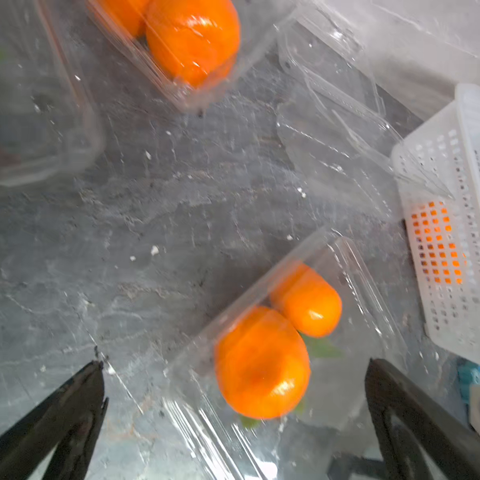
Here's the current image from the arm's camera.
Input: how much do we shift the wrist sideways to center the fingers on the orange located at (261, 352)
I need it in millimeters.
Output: right by 15 mm
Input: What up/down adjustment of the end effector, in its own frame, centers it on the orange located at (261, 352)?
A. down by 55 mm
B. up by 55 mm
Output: A
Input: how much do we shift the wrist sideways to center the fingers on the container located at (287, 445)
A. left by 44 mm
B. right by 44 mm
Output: B
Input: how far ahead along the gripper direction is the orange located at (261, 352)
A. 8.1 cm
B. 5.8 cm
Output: B
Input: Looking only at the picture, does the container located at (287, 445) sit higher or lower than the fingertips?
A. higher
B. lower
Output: B
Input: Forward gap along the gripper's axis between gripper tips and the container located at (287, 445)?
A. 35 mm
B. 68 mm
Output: B
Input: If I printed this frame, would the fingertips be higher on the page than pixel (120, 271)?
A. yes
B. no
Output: B
